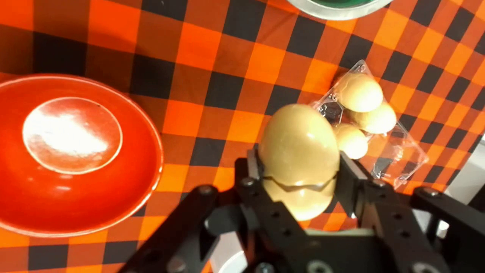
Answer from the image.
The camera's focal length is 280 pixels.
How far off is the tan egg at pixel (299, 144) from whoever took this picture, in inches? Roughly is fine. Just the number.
6
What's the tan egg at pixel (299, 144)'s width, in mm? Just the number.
42
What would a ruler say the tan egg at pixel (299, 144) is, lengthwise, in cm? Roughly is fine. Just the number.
7
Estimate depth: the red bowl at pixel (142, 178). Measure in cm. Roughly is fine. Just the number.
29
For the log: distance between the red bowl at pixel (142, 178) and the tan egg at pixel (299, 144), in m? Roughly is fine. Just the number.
0.20
